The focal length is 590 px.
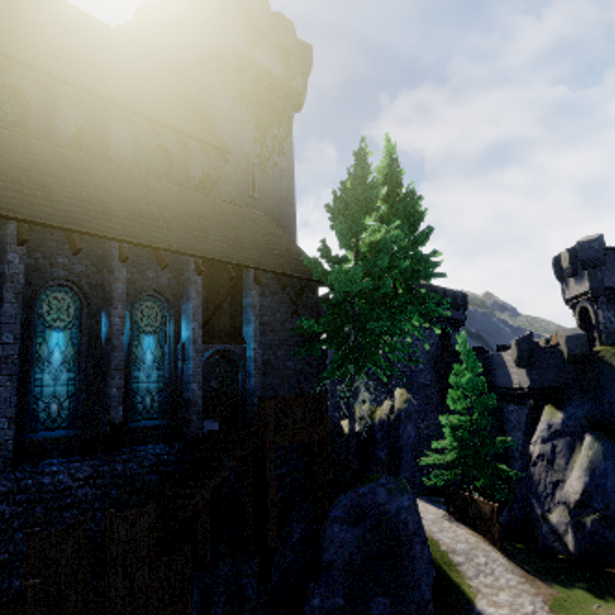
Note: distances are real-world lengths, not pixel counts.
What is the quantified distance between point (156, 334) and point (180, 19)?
17.2 meters

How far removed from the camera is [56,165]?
17.8 metres

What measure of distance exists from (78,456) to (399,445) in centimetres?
1409

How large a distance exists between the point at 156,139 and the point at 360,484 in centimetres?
1521

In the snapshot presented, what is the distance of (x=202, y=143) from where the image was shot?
2544 cm

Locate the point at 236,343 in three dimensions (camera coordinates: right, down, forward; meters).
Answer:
(-2.46, 1.20, 21.92)

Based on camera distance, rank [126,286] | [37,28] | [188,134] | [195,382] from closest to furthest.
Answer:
1. [126,286]
2. [195,382]
3. [37,28]
4. [188,134]

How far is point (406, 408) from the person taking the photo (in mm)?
26780

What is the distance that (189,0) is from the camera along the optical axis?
27.9m

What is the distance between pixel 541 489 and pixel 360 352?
57.7 ft

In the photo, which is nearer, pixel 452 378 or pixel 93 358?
pixel 93 358

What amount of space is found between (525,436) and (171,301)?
28627mm

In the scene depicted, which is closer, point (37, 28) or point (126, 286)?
point (126, 286)

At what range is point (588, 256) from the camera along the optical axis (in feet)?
117

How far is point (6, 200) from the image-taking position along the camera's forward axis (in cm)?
1530

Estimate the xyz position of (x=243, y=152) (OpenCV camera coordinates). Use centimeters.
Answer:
(-297, -751, 2828)

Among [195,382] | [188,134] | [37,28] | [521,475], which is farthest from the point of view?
[521,475]

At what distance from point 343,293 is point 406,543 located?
884 centimetres

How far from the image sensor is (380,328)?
71.2ft

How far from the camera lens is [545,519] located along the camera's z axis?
106 feet

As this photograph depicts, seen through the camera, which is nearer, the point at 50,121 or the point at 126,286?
the point at 126,286

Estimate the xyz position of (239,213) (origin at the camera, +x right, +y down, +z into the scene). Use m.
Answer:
(-2.71, -3.98, 24.77)

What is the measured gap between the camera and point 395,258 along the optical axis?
902 inches
